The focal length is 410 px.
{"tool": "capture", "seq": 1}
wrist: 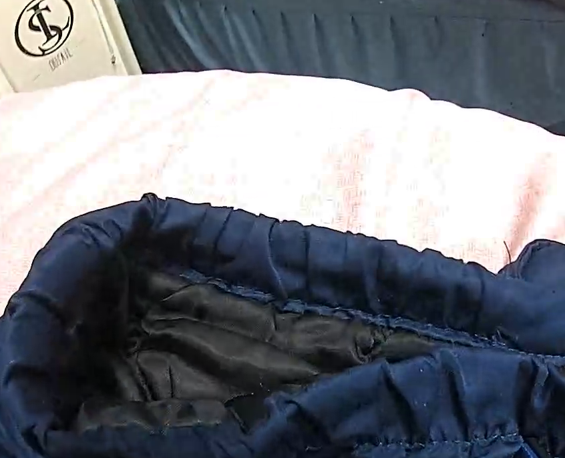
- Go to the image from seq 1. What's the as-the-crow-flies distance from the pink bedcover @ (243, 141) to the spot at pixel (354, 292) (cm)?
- ~11.1 centimetres
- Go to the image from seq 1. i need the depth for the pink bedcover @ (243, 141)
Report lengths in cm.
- ~19.9 centimetres
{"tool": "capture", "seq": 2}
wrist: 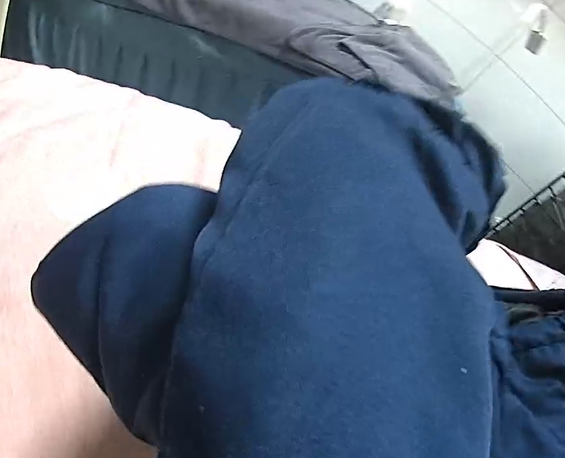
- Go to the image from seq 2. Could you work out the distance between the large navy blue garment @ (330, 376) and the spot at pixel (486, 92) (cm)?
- ~153.6 centimetres
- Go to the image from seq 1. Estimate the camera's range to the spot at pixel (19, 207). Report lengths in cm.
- ~19.8 centimetres
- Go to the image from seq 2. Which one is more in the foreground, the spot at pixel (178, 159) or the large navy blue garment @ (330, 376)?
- The large navy blue garment @ (330, 376)
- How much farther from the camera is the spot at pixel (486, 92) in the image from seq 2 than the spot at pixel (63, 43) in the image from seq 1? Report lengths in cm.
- 63.8 centimetres
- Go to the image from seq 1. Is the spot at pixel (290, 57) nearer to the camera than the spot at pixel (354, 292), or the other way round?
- The spot at pixel (354, 292)
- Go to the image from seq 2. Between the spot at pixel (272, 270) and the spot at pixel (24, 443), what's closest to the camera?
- The spot at pixel (272, 270)
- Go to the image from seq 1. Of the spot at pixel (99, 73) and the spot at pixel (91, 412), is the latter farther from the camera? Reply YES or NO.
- NO
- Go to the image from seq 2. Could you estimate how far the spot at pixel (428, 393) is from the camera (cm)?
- ~6.8 centimetres
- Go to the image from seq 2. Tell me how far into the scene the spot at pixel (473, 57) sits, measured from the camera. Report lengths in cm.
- ~126.3 centimetres
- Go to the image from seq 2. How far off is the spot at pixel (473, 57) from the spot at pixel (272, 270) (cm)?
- ~149.9 centimetres
